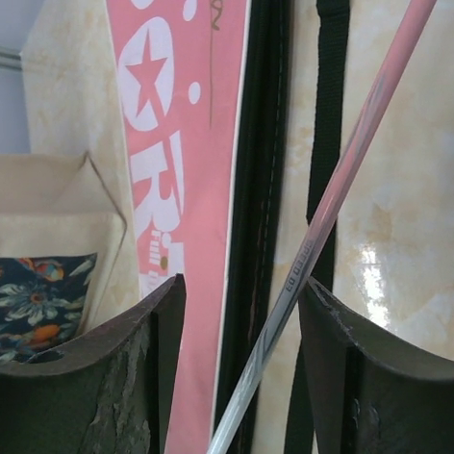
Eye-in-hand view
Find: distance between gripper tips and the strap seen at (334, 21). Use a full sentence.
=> The straight-line distance between the gripper tips and the strap seen at (334, 21) is 0.158 m.
